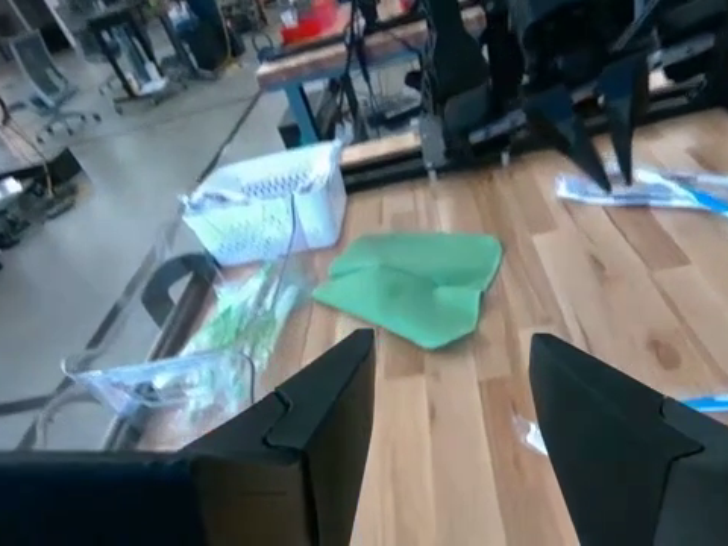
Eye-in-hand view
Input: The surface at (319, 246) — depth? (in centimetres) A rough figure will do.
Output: 65 centimetres
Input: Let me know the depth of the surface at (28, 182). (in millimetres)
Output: 3681 millimetres
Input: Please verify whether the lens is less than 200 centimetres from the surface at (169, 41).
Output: nope
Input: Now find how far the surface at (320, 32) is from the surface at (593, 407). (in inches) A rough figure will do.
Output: 77 inches
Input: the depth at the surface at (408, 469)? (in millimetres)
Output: 365 millimetres
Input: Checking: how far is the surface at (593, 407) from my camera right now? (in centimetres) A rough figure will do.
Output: 7 centimetres
